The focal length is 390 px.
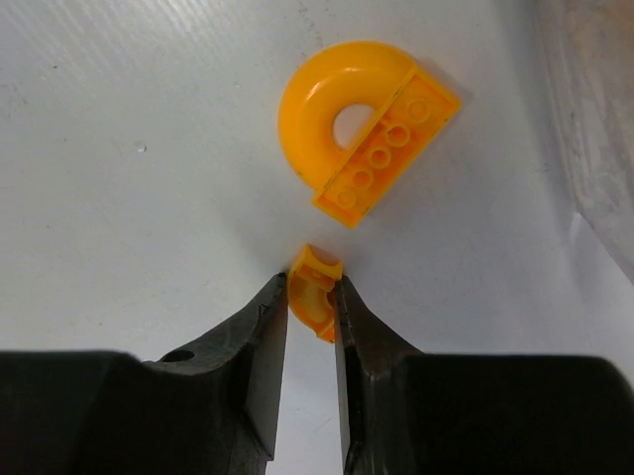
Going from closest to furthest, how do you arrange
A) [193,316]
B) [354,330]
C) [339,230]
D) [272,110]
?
1. [354,330]
2. [272,110]
3. [339,230]
4. [193,316]

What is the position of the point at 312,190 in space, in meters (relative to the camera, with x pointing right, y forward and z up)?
(-0.004, 0.127, 0.015)

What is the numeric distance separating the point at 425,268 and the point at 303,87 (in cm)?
7.7

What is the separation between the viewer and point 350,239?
0.450 ft

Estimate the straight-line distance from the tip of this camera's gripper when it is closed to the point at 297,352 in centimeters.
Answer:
4.1

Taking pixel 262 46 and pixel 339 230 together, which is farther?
pixel 339 230

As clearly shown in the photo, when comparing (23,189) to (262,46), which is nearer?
(262,46)

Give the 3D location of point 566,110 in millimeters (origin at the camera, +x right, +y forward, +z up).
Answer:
(66, 105, 34)

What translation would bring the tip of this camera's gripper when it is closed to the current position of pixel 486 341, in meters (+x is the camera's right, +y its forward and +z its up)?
(0.073, 0.013, -0.026)

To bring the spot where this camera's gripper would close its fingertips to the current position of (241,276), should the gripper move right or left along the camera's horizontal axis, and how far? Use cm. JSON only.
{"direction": "left", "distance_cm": 2.7}

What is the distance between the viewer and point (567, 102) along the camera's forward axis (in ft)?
0.340

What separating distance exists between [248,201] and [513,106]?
8.5 cm

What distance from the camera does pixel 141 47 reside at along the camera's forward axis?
106mm

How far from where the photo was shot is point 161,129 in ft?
0.389

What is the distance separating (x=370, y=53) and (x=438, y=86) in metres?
0.019

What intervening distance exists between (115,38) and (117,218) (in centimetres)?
6.2

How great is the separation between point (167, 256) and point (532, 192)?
130 millimetres

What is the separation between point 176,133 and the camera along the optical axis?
11.9 centimetres

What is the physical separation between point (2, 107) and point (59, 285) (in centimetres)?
7.6

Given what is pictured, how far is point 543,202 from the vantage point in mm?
123

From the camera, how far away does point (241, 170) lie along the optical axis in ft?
0.410

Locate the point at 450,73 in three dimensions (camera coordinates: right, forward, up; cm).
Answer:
(3.3, 10.3, 4.3)

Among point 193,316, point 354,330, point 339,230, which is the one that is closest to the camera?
point 354,330

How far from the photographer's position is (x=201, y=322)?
0.554 ft

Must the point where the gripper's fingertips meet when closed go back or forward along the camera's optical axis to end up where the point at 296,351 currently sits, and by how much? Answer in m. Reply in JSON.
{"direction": "forward", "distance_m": 0.022}

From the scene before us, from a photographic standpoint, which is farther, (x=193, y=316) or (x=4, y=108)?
(x=193, y=316)

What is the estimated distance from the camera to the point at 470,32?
0.319ft
